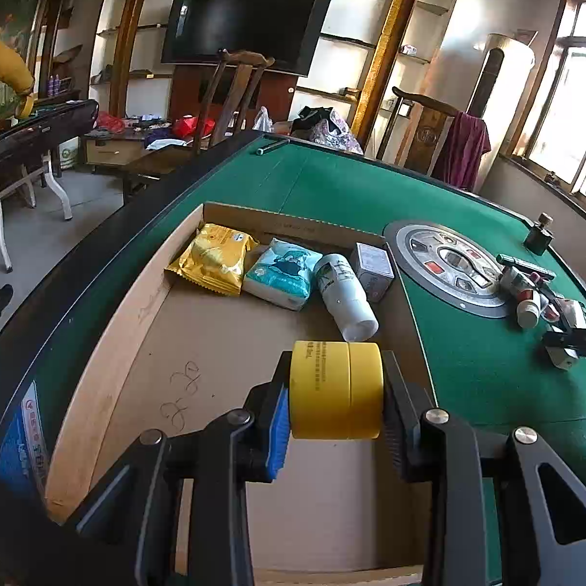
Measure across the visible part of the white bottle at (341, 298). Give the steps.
Actual size ≈ 3.3 cm
Endpoints: (326, 306), (363, 289)
Size in pixels = √((363 − 326)² + (306 − 289)²) = 41 px
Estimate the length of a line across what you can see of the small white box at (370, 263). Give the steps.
Actual size ≈ 5.5 cm
Endpoints: (360, 243), (385, 291)
Size in pixels = √((385 − 360)² + (291 − 243)²) = 54 px
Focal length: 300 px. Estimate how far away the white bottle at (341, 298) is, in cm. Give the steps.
Depth = focal length × actual size ÷ size in pixels = 300 × 3.3 ÷ 41 = 24.1 cm
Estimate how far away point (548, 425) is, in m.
0.22
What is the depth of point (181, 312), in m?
0.21
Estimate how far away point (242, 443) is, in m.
0.07
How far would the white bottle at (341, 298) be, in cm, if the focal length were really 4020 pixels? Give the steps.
Depth = focal length × actual size ÷ size in pixels = 4020 × 3.3 ÷ 41 = 323.6 cm
